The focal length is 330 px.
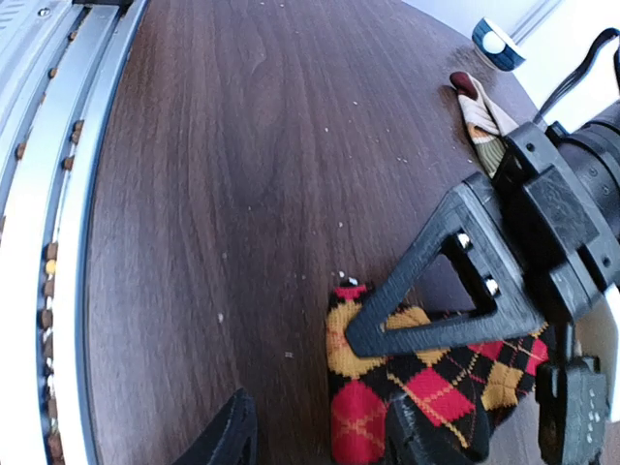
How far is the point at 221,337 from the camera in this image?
127mm

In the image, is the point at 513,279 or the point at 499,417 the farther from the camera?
the point at 499,417

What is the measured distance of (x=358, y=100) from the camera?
24.3cm

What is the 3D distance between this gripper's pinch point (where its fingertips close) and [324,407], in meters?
0.046

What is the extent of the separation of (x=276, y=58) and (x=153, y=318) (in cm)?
20.0

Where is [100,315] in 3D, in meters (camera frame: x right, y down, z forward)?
(-0.085, 0.034, 0.109)

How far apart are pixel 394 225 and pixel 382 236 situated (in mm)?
15

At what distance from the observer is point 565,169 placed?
0.086 m

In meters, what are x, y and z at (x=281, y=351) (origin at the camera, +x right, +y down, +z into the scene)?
(-0.014, 0.052, 0.135)

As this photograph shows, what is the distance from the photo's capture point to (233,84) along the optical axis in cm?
19.3

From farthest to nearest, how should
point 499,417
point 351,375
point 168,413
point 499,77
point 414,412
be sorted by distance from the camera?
point 499,77, point 499,417, point 351,375, point 168,413, point 414,412

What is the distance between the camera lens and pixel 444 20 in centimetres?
55.8

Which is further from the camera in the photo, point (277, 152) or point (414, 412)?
point (277, 152)

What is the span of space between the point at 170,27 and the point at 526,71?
0.752 metres

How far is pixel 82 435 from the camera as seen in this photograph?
8.5cm

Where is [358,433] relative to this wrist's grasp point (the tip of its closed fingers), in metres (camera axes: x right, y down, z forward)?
(0.016, 0.026, 0.020)

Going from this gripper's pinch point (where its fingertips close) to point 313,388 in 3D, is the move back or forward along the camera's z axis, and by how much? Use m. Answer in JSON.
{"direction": "forward", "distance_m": 0.041}

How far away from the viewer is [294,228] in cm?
16.6

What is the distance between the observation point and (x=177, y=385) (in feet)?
0.364

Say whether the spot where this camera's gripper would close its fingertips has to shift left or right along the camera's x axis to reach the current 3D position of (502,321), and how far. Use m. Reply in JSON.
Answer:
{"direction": "right", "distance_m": 0.068}

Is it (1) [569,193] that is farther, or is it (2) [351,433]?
(2) [351,433]

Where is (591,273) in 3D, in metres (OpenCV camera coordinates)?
(0.090, 0.014, 0.080)

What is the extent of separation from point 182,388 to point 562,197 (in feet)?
0.500

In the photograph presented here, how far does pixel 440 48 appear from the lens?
408 mm

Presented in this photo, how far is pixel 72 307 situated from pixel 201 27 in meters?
0.213

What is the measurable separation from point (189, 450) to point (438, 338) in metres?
0.097

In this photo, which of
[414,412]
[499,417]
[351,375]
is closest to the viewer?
[414,412]
